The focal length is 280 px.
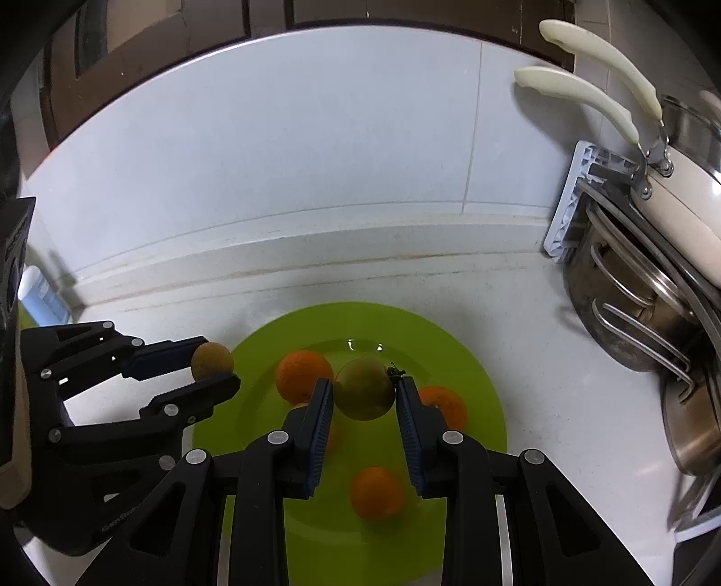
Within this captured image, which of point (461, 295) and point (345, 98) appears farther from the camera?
point (461, 295)

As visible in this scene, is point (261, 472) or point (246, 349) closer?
point (261, 472)

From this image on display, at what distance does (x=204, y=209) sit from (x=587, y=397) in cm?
42.1

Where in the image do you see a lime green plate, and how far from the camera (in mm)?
(428,349), 211 mm

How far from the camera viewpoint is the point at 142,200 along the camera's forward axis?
216 mm

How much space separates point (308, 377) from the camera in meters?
0.174

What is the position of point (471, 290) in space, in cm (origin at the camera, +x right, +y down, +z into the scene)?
(11.2, -2.1, 27.5)

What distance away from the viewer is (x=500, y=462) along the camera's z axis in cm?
6.6

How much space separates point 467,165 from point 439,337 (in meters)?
0.179

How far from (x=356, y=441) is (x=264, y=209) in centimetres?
23.3

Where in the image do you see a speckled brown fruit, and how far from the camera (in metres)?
(211, 358), 0.137 metres

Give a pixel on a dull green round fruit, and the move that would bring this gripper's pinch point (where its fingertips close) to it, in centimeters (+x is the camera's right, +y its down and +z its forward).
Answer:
(364, 395), offset (-0.1, -0.2, -1.9)

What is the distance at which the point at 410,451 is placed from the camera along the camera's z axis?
8.1cm

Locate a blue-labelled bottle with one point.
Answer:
[43, 293]

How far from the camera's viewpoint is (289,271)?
0.302 meters

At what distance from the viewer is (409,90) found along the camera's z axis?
0.185m

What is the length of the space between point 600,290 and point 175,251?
461mm

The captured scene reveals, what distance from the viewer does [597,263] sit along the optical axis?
0.546 ft

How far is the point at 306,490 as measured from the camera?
6.6 centimetres

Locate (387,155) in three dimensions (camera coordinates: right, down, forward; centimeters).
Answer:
(2.2, -14.6, 23.3)

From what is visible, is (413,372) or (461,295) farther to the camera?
(461,295)
